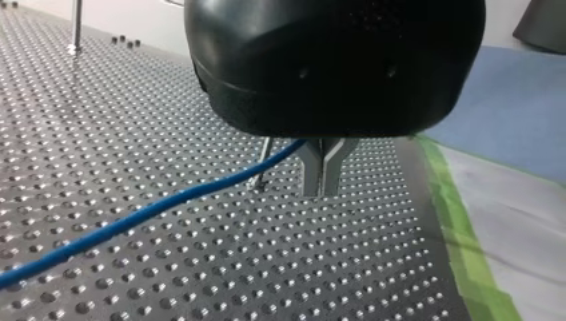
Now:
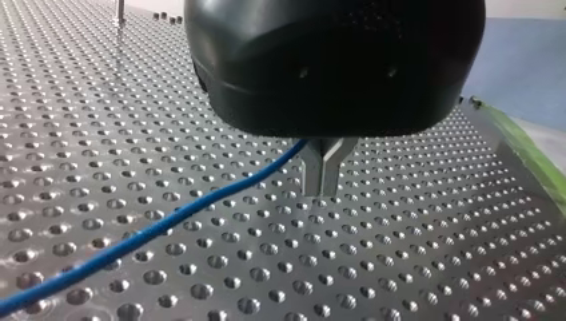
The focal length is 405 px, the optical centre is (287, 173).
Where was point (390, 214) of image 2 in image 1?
[288, 261]
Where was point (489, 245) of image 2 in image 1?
[368, 288]
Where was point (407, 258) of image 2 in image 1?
[290, 305]
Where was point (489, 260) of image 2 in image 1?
[362, 303]
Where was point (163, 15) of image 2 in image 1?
[121, 38]
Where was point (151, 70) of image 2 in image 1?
[98, 109]
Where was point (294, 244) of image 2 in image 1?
[194, 294]
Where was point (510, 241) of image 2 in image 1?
[388, 284]
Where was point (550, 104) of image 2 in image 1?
[485, 131]
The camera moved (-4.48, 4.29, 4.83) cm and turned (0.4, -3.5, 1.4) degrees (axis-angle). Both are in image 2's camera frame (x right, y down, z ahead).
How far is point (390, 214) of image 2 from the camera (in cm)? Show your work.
Match in image 1: (288, 261)
Lens distortion: small
Without the rotation = (288, 261) rotated by (-0.4, 3.5, -1.4) degrees = (315, 264)
Disparity in x = 315 - 390 = -75 px
Pixels from centre = 315 - 287 = 28 px
Depth = (focal length · move right - pixels from centre · move ahead) / disparity = (405 · (-4.48) - 28 · 4.83) / (-75) = (-1814.4 - 135.24) / (-75) = -1949.64 / (-75) = 26.0 cm
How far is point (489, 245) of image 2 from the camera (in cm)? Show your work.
Match in image 1: (368, 288)
Lens distortion: small
Without the rotation = (368, 288) rotated by (-0.4, 3.5, -1.4) degrees = (397, 290)
Disparity in x = 397 - 489 = -92 px
Pixels from centre = 397 - 287 = 110 px
Depth = (focal length · move right - pixels from centre · move ahead) / disparity = (405 · (-4.48) - 110 · 4.83) / (-92) = (-1814.4 - 531.3) / (-92) = -2345.7 / (-92) = 25.5 cm
